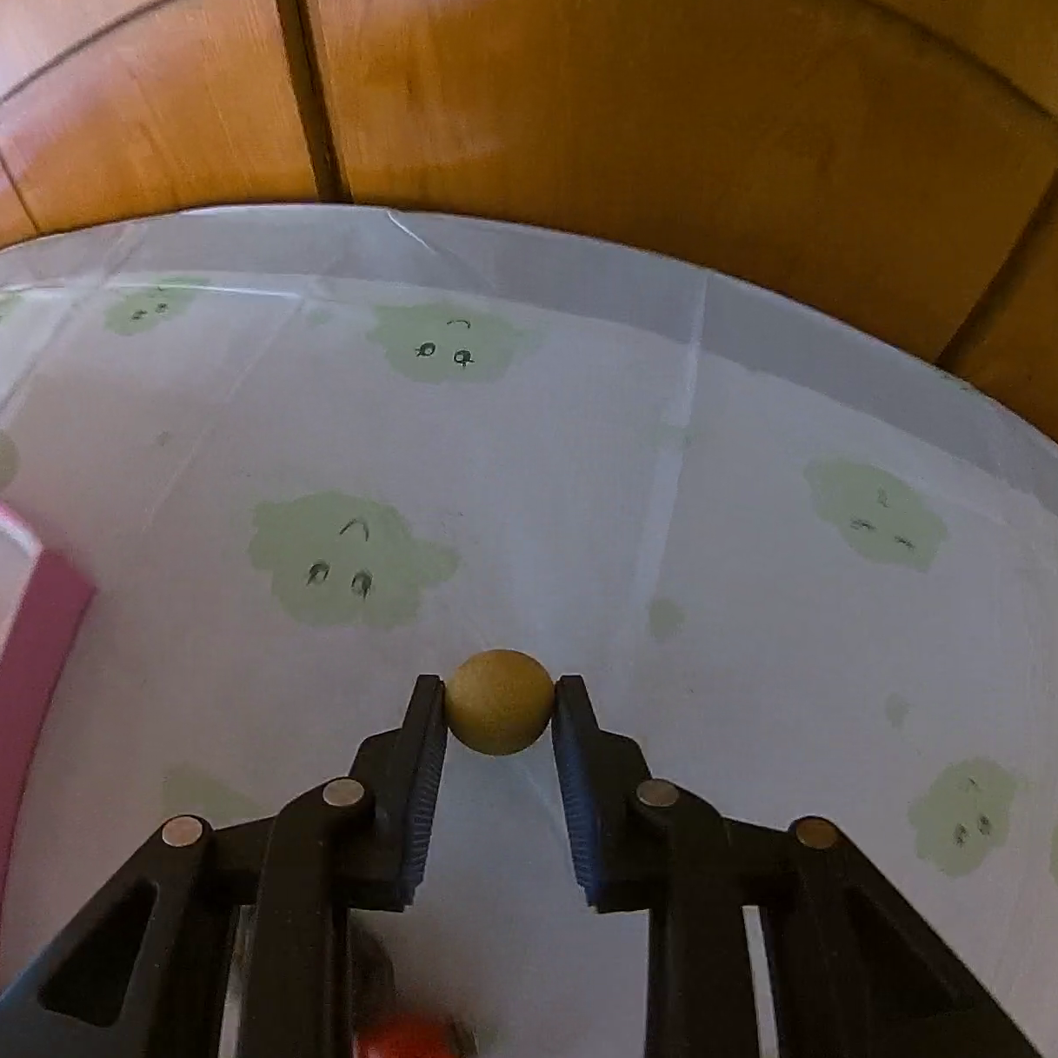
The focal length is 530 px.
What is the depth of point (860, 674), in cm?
14.1
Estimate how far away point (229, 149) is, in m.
0.236
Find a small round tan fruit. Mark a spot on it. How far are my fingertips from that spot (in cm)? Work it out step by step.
Where the fingertips would meet: at (504, 695), depth ~ 12.9 cm
Small round tan fruit: at (500, 703), depth ~ 10.9 cm
Forward = object depth - fingertip depth = 10.9 - 12.9 = -2.0 cm
Right of the fingertips ~ -0.1 cm
Down from the fingertips ~ -0.4 cm
Straight-line distance = sqrt(forward**2 + right**2 + down**2) = sqrt((-2.0)**2 + (-0.1)**2 + (-0.4)**2) = 2.0 cm
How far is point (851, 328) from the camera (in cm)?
20.7
